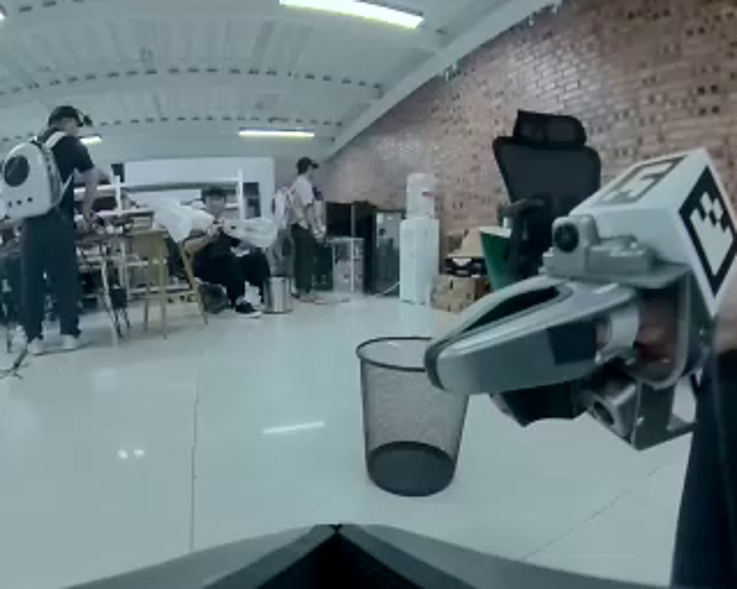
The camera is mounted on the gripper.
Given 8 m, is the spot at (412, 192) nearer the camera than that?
yes

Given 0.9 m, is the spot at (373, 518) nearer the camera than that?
yes

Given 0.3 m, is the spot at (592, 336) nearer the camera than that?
yes

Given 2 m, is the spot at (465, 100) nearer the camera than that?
no

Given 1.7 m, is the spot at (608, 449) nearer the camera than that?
yes

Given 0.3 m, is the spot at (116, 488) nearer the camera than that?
no

